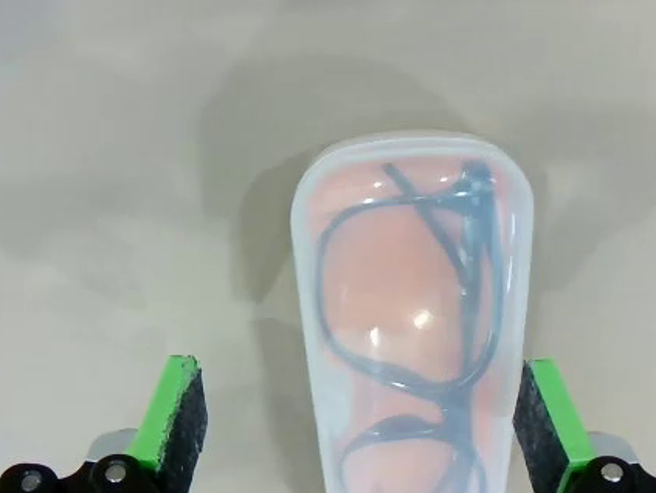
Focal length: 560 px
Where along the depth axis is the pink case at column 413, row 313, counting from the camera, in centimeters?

16.4 cm

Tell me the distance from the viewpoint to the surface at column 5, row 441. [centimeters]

20.2 cm

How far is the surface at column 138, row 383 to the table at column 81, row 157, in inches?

3.2 in

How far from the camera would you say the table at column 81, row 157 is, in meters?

0.153 m

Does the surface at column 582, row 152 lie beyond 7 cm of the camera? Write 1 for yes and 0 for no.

1

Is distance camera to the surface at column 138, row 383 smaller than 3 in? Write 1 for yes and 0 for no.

0

